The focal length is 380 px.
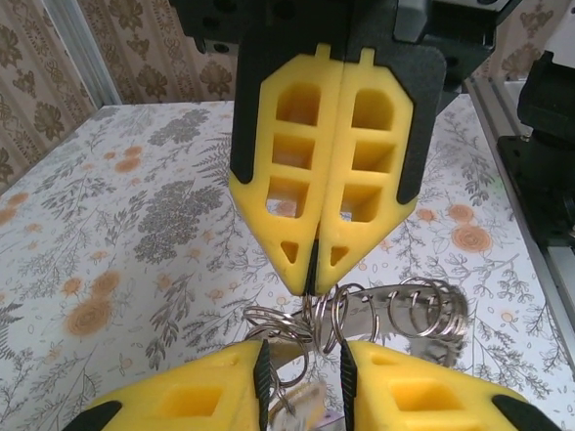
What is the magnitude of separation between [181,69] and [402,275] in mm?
622

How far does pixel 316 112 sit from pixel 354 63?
0.60 inches

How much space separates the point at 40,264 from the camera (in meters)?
0.453

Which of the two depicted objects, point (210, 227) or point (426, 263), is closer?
point (426, 263)

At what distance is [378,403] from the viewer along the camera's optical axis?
0.063m

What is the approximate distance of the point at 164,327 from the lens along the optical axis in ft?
1.190

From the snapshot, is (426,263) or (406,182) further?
(426,263)

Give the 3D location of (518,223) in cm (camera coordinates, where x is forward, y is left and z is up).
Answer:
(40.5, -25.2, -0.8)

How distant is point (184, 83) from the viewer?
0.790 meters

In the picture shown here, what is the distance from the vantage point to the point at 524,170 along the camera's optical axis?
0.433 meters

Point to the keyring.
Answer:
(322, 321)

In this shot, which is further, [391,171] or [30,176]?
[30,176]

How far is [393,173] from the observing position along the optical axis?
0.099 meters

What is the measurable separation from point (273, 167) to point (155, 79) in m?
0.795

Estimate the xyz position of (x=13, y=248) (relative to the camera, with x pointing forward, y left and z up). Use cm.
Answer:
(48.1, 34.3, -4.2)

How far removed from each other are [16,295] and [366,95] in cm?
46.7

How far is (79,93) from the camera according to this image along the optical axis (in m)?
0.783

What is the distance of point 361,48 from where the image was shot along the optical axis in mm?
93
